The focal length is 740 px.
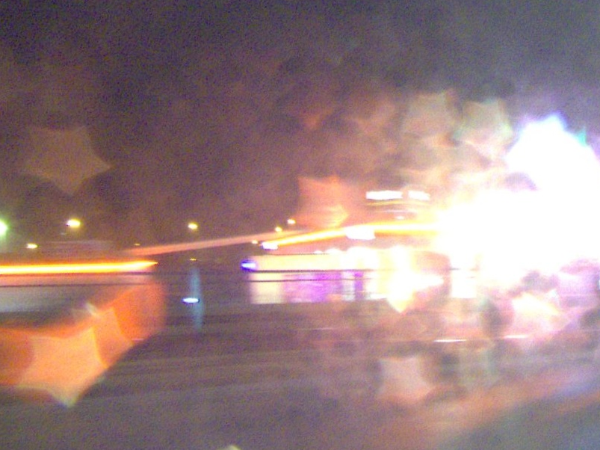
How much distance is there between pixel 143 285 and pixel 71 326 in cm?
442

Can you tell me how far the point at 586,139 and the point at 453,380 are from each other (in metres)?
5.54

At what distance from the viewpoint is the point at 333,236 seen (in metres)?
28.6

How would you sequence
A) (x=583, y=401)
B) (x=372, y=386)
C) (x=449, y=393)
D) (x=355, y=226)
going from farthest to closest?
1. (x=355, y=226)
2. (x=372, y=386)
3. (x=449, y=393)
4. (x=583, y=401)

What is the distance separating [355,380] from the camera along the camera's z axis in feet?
27.5

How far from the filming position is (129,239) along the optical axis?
3804 cm

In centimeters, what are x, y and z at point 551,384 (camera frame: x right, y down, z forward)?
(277, 171, 778)

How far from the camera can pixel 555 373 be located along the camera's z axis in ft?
27.6

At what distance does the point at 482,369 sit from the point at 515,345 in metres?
1.38

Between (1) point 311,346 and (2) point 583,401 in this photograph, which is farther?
(1) point 311,346

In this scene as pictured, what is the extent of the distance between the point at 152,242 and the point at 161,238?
50 centimetres

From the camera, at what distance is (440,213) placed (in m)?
23.7

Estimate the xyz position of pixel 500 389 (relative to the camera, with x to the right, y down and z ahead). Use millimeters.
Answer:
(2117, 1682, 7556)

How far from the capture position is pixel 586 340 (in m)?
10.4

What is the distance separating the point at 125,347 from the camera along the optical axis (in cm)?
1140

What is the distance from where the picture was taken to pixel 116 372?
27.8 ft

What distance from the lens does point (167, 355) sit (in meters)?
9.89

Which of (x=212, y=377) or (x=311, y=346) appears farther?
(x=311, y=346)

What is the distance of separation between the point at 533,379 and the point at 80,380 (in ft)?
15.6

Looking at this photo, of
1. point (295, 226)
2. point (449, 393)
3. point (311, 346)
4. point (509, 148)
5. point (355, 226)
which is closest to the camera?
point (449, 393)

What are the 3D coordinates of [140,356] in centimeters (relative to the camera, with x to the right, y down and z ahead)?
(-196, 161, 998)

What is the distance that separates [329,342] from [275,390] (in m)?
3.14
